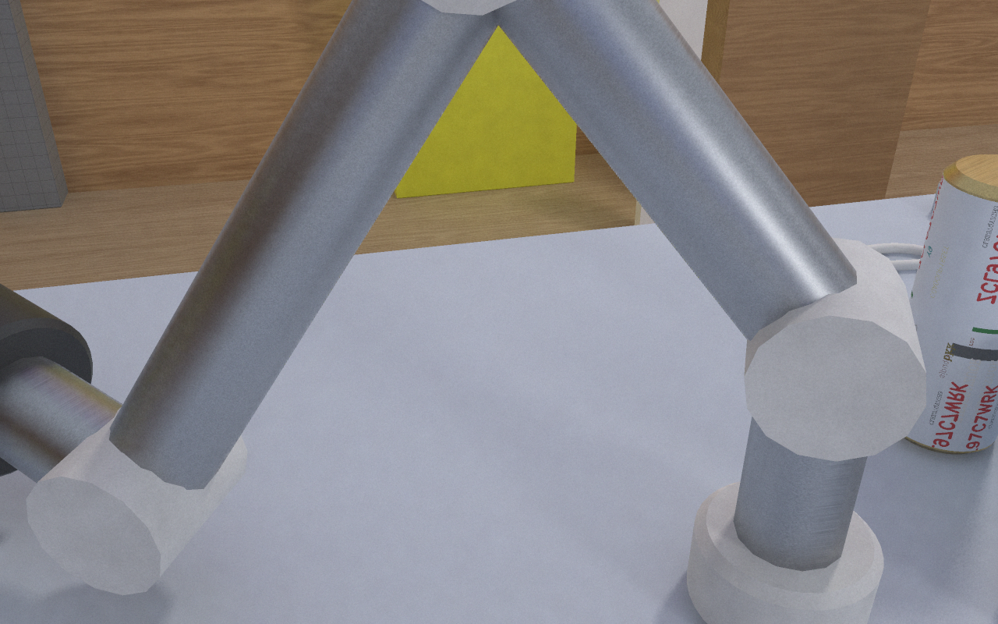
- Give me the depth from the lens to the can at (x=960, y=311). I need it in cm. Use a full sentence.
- The scene depth at the can at (x=960, y=311) is 38.9cm.
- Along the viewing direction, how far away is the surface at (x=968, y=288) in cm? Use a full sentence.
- The range from the camera to the surface at (x=968, y=288) is 38.3cm.
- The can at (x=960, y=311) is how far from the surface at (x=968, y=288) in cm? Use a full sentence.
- The actual distance between the surface at (x=968, y=288) and the can at (x=960, y=311) is close to 1.2cm.
